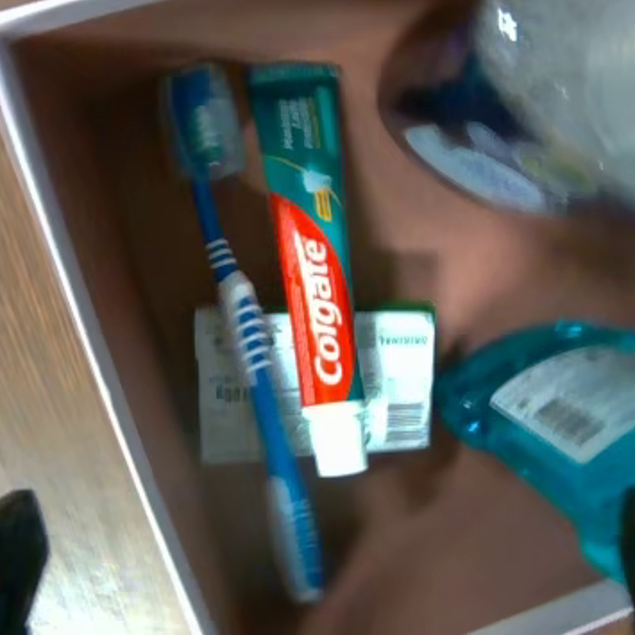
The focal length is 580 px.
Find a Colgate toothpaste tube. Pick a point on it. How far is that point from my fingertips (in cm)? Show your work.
Where the fingertips would meet: at (317, 524), depth ≈ 9.5 cm
Colgate toothpaste tube: at (294, 88), depth ≈ 19.7 cm
Ahead = object depth − fingertip depth = 19.7 − 9.5 = 10.2 cm
Right of the fingertips ≈ -0.8 cm
Down from the fingertips ≈ -11.0 cm
Straight-line distance = √(ahead² + right² + down²) = √(10.2² + (-0.8)² + (-11.0)²) = 15.0 cm
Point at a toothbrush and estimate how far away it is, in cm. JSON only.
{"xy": [199, 97], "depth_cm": 20.1}
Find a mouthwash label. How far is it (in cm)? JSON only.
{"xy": [596, 390], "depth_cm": 17.6}
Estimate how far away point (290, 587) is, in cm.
20.9
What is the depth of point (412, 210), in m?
0.232
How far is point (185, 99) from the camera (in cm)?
20.1
